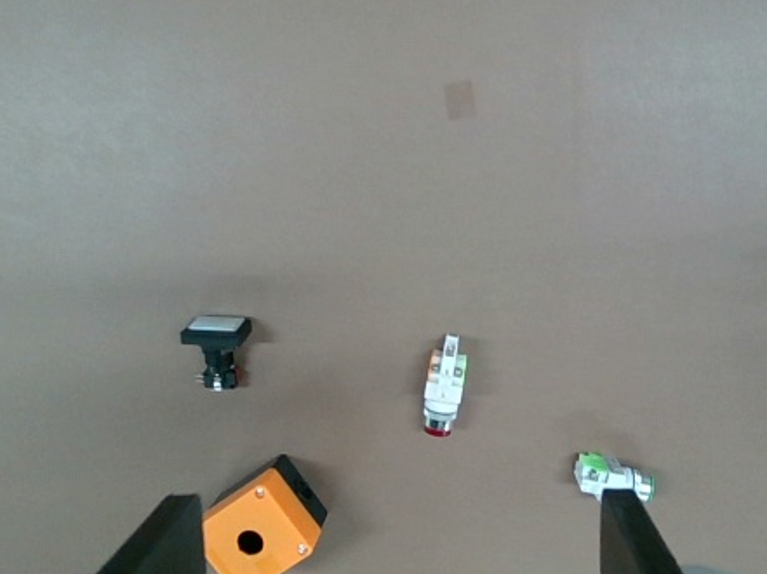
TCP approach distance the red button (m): 0.380
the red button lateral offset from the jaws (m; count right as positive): 0.006
